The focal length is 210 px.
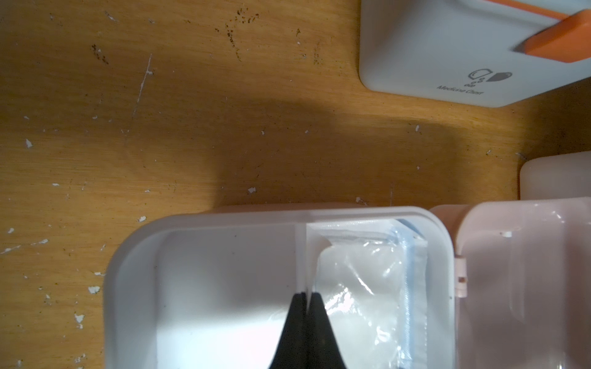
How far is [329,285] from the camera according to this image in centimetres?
12.9

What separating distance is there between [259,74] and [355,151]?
128mm

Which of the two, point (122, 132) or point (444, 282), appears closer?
point (444, 282)

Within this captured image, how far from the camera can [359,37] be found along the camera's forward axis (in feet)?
0.763

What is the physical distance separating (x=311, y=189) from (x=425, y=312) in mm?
138

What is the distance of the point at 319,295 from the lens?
9.7cm

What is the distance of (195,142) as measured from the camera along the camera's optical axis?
20.0 centimetres

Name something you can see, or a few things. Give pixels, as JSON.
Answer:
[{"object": "open kit", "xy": [134, 287]}, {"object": "gauze packet", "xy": [361, 287]}]

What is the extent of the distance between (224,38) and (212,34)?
0.011 m

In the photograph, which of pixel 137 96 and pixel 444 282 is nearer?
pixel 444 282

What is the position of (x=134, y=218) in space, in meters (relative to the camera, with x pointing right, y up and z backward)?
(-0.154, -0.027, -0.190)

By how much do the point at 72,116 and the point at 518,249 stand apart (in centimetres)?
38.2

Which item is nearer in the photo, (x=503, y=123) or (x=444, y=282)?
(x=444, y=282)

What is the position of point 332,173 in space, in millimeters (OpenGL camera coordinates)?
(33, 14, -229)

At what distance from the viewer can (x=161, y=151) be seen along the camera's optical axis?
0.636 ft

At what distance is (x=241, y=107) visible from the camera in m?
0.208

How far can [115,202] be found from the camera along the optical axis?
186 millimetres

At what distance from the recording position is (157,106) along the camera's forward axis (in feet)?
0.632
